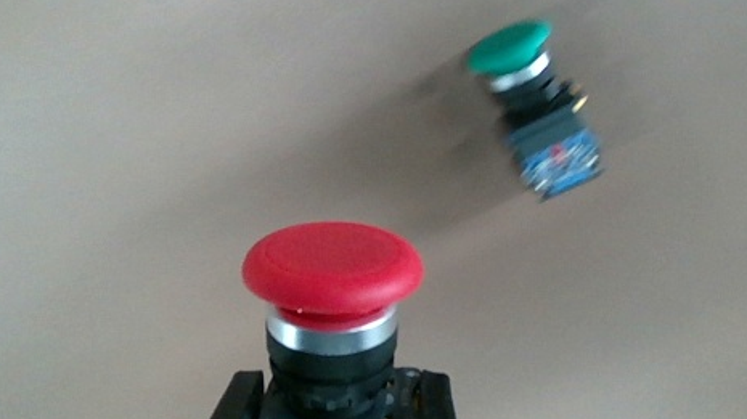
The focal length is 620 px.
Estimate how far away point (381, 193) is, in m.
0.332
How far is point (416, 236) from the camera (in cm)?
34.1
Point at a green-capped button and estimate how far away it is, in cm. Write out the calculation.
Pixel: (506, 50)
Opposite edges: (470, 70), (551, 29)
Apparent size = sqrt((551 - 470)**2 + (70 - 29)**2) = 91 px
Physical size ~ 3.9 cm
Depth = focal length * physical size / apparent size = 620 * 3.9 / 91 = 26.6 cm
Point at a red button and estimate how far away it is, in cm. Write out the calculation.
Pixel: (333, 275)
Opposite edges: (243, 276), (421, 276)
Apparent size = 421 - 243 = 178 px
Physical size ~ 3.9 cm
Depth = focal length * physical size / apparent size = 620 * 3.9 / 178 = 13.6 cm
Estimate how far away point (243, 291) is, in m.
0.358
